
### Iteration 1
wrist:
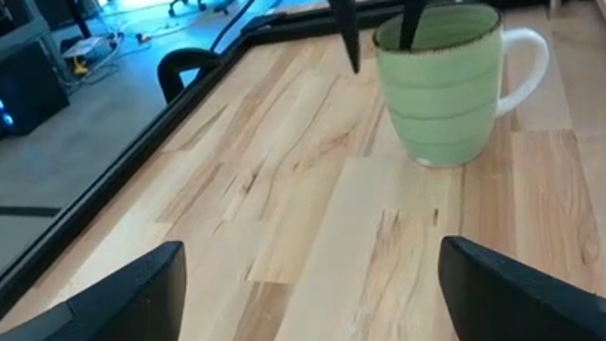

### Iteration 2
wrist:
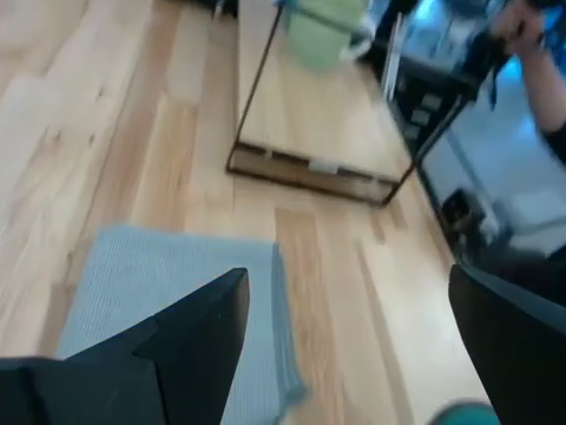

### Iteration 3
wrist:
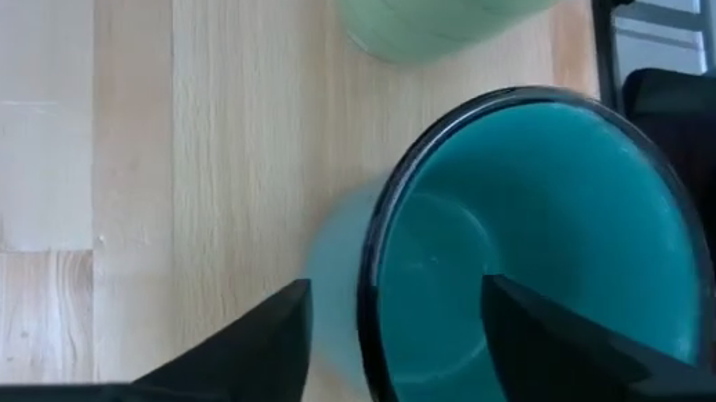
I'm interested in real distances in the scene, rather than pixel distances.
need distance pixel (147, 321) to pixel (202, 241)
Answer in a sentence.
Going straight from pixel (147, 321) to pixel (202, 241) covers 43 mm.
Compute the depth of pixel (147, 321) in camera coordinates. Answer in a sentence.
From the viewpoint of this photo, pixel (147, 321) is 198 mm away.
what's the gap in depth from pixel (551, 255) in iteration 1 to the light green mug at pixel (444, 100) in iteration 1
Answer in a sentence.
The distance from the camera to the light green mug at pixel (444, 100) in iteration 1 minus the distance to pixel (551, 255) in iteration 1 comes out to 45 mm.
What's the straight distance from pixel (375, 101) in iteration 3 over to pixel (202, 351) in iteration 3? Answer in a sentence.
The real-world distance between pixel (375, 101) in iteration 3 and pixel (202, 351) in iteration 3 is approximately 196 mm.
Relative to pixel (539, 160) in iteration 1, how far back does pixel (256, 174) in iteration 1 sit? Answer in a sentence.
How much farther pixel (256, 174) in iteration 1 is than pixel (539, 160) in iteration 1 from the camera: 72 mm.
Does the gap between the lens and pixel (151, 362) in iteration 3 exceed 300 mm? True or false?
false
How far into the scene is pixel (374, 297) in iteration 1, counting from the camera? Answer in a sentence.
Pixel (374, 297) in iteration 1 lies at roughly 291 mm from the camera.
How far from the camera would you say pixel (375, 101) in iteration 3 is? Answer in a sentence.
By my estimate, pixel (375, 101) in iteration 3 is 245 mm from the camera.
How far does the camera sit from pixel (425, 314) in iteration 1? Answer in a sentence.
Relative to the camera, pixel (425, 314) in iteration 1 sits at a depth of 272 mm.
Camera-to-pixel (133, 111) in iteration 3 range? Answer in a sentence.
Along the camera's viewing axis, pixel (133, 111) in iteration 3 is 206 mm out.
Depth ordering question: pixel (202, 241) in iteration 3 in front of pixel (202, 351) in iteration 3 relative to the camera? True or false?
false
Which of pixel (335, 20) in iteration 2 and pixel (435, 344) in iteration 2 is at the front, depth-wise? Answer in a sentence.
Of pixel (335, 20) in iteration 2 and pixel (435, 344) in iteration 2, the shallower in depth is pixel (435, 344) in iteration 2.
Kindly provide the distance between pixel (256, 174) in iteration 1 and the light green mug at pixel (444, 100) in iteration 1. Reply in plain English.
Straight-line distance, pixel (256, 174) in iteration 1 to the light green mug at pixel (444, 100) in iteration 1: 178 mm.
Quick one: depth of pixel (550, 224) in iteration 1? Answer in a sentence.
Pixel (550, 224) in iteration 1 has a depth from the camera of 310 mm.
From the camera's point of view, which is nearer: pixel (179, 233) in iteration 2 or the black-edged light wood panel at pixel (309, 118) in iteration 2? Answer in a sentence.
Checking pixel (179, 233) in iteration 2 against the black-edged light wood panel at pixel (309, 118) in iteration 2, the one with less depth is pixel (179, 233) in iteration 2.
